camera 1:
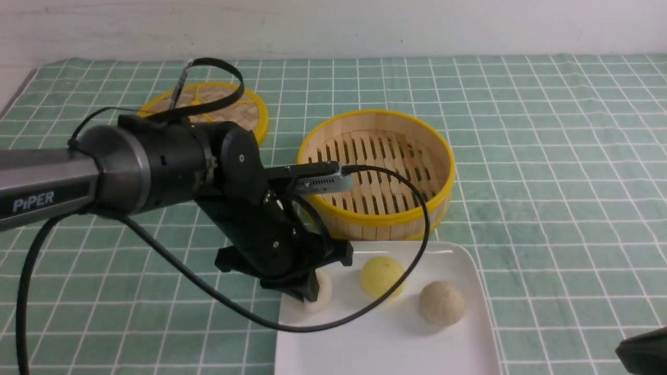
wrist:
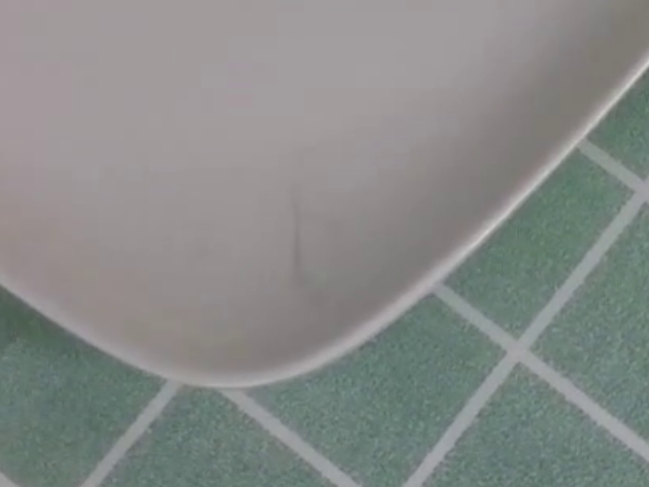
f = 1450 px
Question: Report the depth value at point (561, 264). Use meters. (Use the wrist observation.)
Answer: about 0.282 meters

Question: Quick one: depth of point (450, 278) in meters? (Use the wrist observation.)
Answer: about 0.286 meters

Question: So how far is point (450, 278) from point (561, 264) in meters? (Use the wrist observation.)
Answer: about 0.022 meters

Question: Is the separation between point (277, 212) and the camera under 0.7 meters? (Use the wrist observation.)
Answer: yes

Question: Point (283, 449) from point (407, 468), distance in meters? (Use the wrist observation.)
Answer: about 0.024 meters

